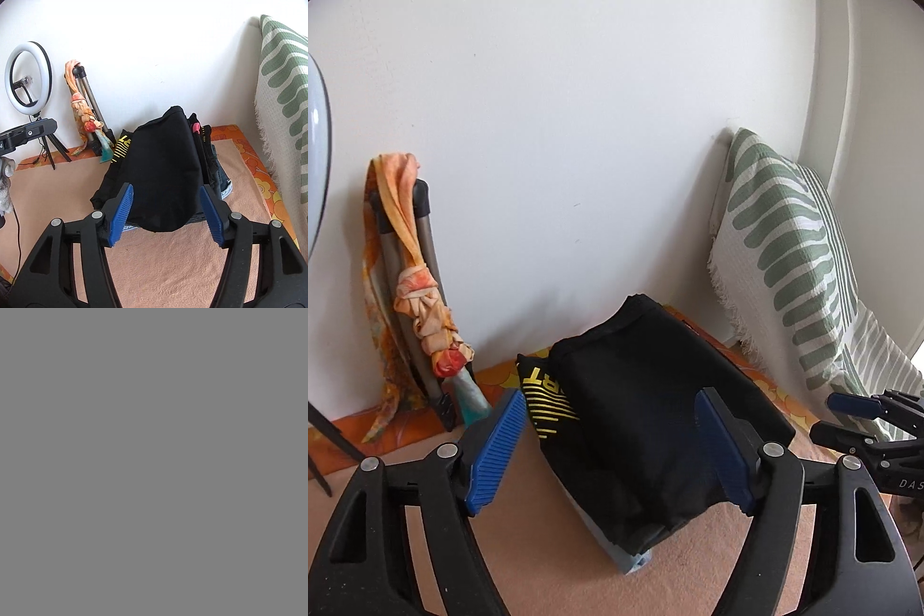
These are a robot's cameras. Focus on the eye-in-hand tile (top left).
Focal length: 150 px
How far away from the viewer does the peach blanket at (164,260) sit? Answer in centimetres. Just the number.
19.8

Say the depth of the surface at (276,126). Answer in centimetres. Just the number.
27.5

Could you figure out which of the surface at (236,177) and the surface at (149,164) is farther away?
surface at (236,177)

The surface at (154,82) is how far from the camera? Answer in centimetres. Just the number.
39.3

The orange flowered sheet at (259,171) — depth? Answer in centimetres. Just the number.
29.8

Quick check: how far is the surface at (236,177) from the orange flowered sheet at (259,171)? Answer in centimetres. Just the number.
7.4

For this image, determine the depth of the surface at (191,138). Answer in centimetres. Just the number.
24.0

